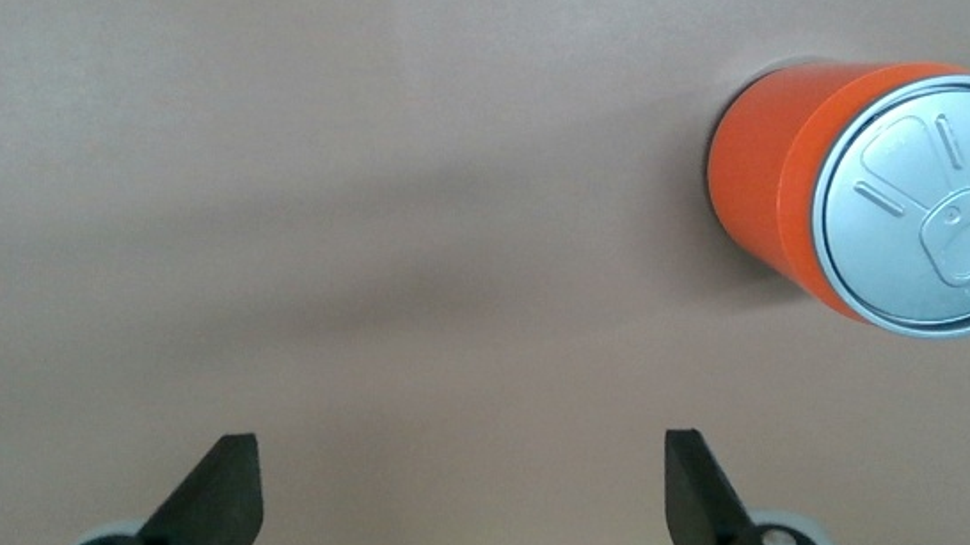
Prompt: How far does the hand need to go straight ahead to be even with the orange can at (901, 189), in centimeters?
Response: 26.1 cm

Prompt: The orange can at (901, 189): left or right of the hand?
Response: right

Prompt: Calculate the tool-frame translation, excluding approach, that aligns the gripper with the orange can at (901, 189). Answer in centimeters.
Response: right: 25.6 cm and up: 3.1 cm

